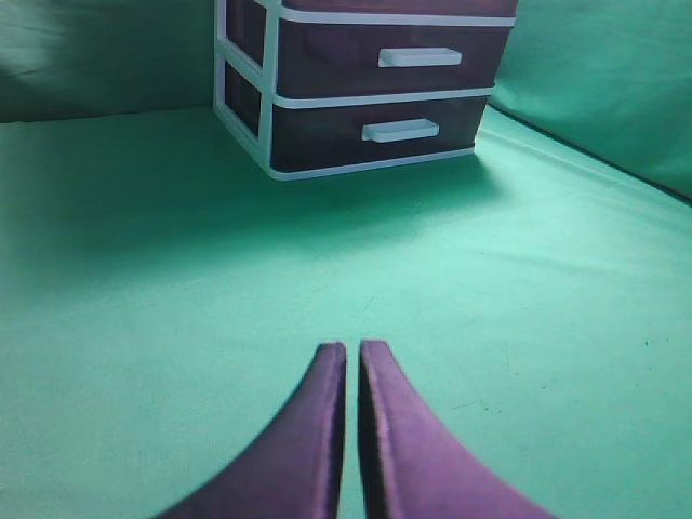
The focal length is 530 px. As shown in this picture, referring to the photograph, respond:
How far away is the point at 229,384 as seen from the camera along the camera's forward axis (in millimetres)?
392

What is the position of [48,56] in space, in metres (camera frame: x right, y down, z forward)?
(-0.378, -0.234, 0.680)

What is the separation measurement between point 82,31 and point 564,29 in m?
0.713

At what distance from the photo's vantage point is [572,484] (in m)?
0.366

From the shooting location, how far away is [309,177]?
677 mm

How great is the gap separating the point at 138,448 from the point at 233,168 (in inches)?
15.56

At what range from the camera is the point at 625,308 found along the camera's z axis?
1.780 feet

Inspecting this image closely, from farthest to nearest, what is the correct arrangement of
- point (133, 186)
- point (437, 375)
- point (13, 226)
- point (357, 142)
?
point (357, 142)
point (133, 186)
point (13, 226)
point (437, 375)

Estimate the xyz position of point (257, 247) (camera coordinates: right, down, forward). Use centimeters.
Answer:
(-8.9, 0.5, 53.6)

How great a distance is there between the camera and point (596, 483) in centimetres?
37.0

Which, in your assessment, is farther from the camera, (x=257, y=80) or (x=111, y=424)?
(x=257, y=80)

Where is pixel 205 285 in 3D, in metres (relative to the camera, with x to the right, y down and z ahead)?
(-0.125, 0.040, 0.476)

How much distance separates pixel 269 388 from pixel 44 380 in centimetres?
15.4

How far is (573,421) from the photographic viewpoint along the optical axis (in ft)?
1.353

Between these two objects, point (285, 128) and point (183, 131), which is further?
point (183, 131)

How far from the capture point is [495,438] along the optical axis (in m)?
0.388

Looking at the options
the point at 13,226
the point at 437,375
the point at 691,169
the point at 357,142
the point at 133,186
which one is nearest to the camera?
the point at 437,375

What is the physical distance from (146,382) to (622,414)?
14.39 inches

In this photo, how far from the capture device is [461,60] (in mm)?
694

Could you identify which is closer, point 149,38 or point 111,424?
point 111,424

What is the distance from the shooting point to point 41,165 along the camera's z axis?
0.601 meters

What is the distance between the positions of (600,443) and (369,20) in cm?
47.2

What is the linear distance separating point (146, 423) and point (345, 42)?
441mm
